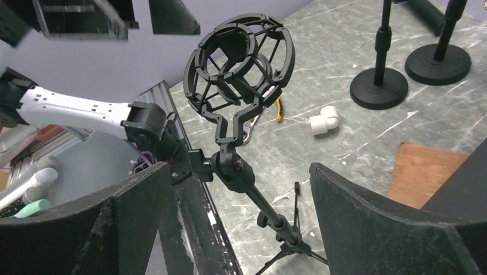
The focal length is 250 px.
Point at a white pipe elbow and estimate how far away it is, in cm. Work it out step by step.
Position in the image: (325, 121)
Edges: (311, 127), (337, 113)
Size in the image = sqrt((337 - 311)^2 + (127 - 113)^2) = 30 px
Physical size: about 5.8 cm
Depth = focal length * physical size / size in the image = 250 * 5.8 / 30 = 48.3 cm
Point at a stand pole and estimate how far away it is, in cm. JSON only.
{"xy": [379, 87], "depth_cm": 50.6}
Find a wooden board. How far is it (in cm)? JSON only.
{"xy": [426, 164], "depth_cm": 39.9}
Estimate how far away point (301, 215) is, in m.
0.433
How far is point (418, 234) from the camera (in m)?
0.053
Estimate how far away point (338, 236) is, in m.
0.101
